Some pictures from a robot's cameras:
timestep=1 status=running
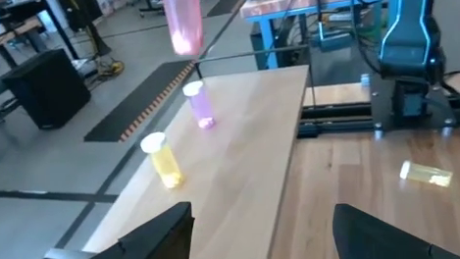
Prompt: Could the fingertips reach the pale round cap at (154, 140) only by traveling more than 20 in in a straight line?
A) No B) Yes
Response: A

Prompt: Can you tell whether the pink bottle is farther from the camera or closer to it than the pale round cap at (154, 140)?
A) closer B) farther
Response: A

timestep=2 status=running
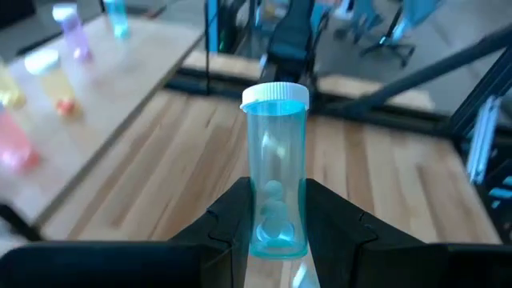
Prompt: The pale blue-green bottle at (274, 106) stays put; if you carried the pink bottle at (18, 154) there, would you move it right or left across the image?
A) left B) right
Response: B

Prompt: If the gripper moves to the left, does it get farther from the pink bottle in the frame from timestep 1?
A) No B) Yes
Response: A

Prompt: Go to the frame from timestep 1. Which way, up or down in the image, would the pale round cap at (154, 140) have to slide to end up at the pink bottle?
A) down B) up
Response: B

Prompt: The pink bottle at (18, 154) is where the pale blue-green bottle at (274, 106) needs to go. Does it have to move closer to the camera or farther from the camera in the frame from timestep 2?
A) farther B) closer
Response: A

